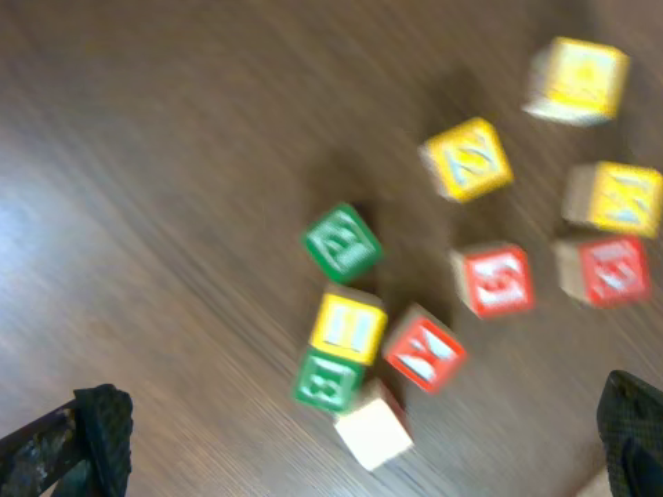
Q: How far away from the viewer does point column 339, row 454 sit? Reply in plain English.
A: Roughly 272 millimetres.
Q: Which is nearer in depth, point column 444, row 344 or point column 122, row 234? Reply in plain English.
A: Point column 444, row 344 is in front.
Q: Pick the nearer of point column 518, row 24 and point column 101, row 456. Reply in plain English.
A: Point column 101, row 456 sits closer.
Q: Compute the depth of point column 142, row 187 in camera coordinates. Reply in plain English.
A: Point column 142, row 187 sits about 260 millimetres away.
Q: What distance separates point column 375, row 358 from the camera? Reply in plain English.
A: 262 millimetres.
